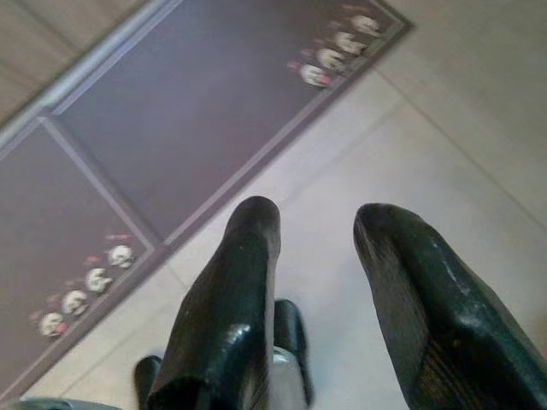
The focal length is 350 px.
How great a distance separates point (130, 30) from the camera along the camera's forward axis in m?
0.787

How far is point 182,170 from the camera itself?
27.72 inches

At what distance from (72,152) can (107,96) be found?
0.143 m

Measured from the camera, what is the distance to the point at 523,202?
0.621 m

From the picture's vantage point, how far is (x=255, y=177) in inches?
26.90

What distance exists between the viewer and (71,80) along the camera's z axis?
30.78 inches

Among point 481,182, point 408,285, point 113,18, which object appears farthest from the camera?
point 113,18

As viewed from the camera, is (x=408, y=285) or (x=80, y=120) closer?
(x=408, y=285)

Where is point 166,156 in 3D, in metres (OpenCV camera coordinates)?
(-0.221, -0.088, 0.714)

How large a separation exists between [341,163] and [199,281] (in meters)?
0.624

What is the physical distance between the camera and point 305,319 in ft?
2.022

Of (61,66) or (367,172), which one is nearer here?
(367,172)

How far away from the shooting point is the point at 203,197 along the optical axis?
68.8cm

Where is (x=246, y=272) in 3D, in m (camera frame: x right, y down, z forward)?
(-0.005, 0.013, 0.063)

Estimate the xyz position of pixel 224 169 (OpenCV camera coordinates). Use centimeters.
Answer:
(-9.8, -5.9, 69.4)

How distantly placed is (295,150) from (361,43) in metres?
0.264

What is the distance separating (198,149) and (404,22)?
496mm

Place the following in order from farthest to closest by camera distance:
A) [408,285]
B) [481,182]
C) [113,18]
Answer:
[113,18]
[481,182]
[408,285]

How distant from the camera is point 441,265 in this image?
0.063 metres

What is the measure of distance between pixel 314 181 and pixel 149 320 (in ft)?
1.357

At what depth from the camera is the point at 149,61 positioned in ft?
2.513

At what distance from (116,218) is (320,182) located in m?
0.416

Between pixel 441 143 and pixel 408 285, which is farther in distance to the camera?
pixel 441 143
